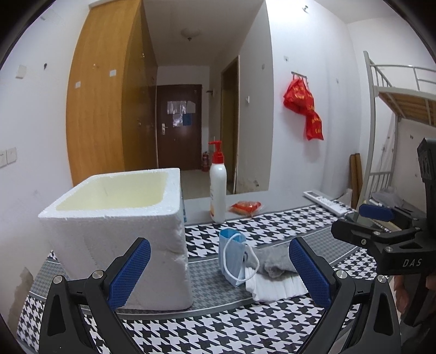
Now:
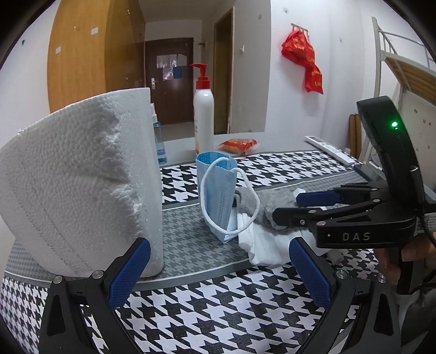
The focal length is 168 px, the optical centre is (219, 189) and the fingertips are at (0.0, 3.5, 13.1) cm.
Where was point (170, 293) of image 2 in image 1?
[198, 319]
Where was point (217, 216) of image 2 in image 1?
[232, 269]
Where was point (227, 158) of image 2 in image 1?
[240, 233]
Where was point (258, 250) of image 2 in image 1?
[258, 291]
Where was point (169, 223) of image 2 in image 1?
[194, 272]
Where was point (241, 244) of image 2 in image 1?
[247, 288]
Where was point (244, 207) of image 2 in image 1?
[250, 263]
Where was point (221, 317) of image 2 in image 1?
[234, 334]
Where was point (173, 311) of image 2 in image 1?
[200, 331]
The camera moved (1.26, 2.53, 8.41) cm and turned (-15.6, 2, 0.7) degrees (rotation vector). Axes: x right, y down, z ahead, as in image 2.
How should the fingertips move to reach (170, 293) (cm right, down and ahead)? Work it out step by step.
Same point in image 1: (198, 319)
Lens distortion: too large to triangulate
Depth ≈ 13.2 cm
Right of the camera ≈ -4.7 cm
Down from the camera ≈ 9.9 cm
From the fingertips = (right, down, depth) - fingertips = (-4.7, 9.9, 13.2) - (0.0, 3.5, 13.1) = (-4.7, 6.4, 0.1) cm
If I closed now, would that point be between the fingertips? no
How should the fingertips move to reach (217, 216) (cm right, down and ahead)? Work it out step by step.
Same point in image 1: (232, 269)
Lens distortion: small
With the camera's turn undone = (232, 269) rotated by (15.6, -2, -0.7) degrees = (226, 218)
Parallax in x = 226 - 217 = 9 px, too small to triangulate
Depth ≈ 16.9 cm
Right of the camera = (x - centre x) × depth / focal length = (217 - 219) × 16.9 / 168 = -0.2 cm
Down from the camera = (y - centre y) × depth / focal length = (216 - 189) × 16.9 / 168 = 2.7 cm
From the fingertips = (right, down, depth) - fingertips = (-0.2, 2.7, 16.9) - (0.0, 3.5, 13.1) = (-0.2, -0.8, 3.8) cm
If I closed now, would that point be between the fingertips? no
